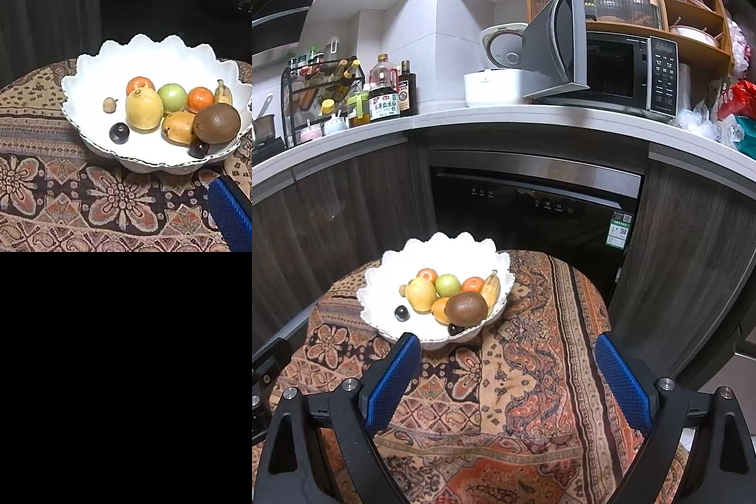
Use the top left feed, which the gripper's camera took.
Input: When you look at this photo, can you tell me which of the two, the brown kiwi located at (216, 123) or the green apple located at (171, 96), is positioned farther away from the camera that took it?
Output: The green apple is further away.
Input: Give your best guess for how wide the yellow lemon located at (143, 108) is.
Output: Around 53 mm across.
Input: Estimate the distance from the camera to the small banana located at (223, 94).
Output: 401 mm.
Input: Kindly provide the distance between the brown kiwi located at (216, 123) and the orange-yellow mango located at (178, 128).
Output: That's roughly 59 mm.
Input: Quick one: depth of the orange-yellow mango located at (178, 128)?
Output: The camera is 376 mm from the orange-yellow mango located at (178, 128).
Input: What's the distance from my viewpoint to the yellow lemon located at (143, 108)?
Output: 386 mm from the camera.
